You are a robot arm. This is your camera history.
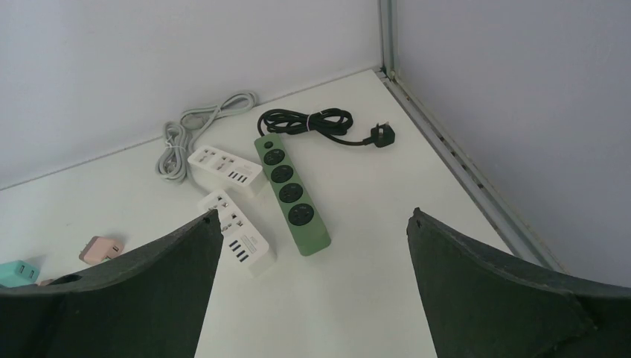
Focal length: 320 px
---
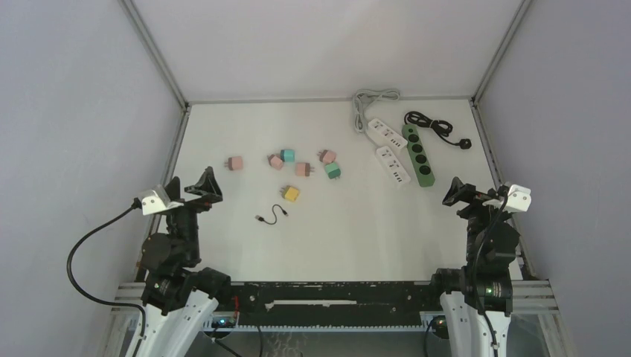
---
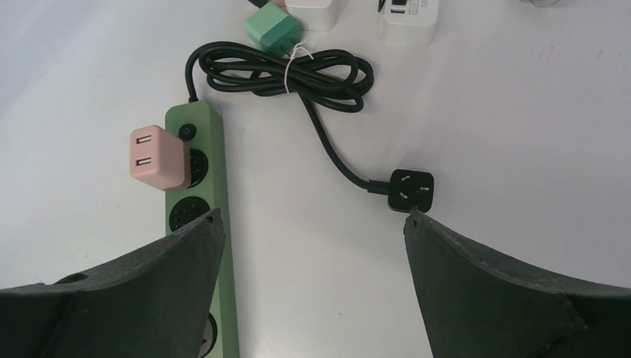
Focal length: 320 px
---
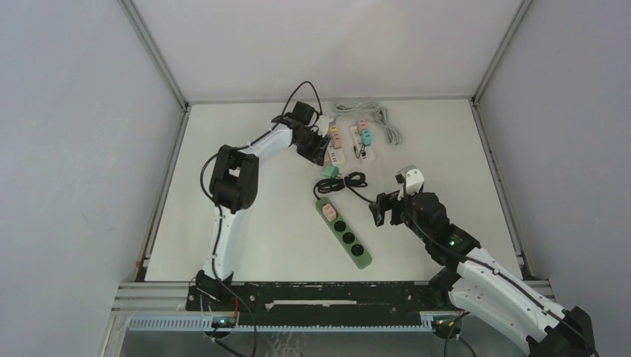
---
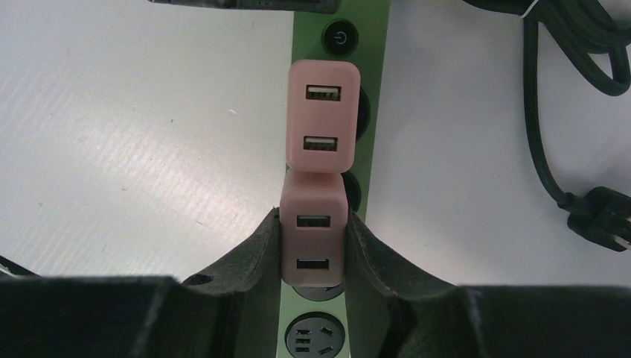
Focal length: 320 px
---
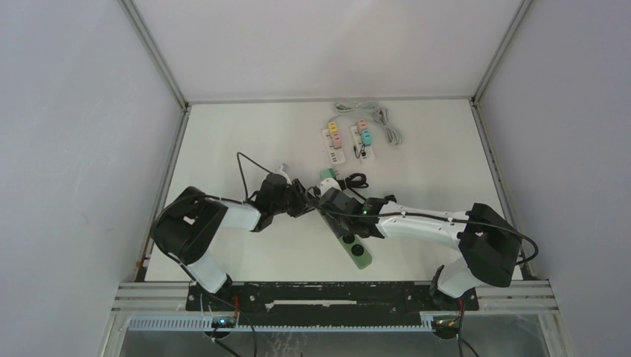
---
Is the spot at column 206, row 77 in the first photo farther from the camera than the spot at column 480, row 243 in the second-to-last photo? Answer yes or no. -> yes
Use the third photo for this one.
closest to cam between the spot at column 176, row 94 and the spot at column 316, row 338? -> spot at column 316, row 338
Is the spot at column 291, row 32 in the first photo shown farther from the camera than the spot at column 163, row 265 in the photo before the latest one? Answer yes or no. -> yes
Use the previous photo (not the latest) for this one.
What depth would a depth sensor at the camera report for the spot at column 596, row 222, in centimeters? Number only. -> 19.6
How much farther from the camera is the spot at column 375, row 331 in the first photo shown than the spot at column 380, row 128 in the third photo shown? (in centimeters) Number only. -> 6.4
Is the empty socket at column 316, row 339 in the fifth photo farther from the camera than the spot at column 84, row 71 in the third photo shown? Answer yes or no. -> no
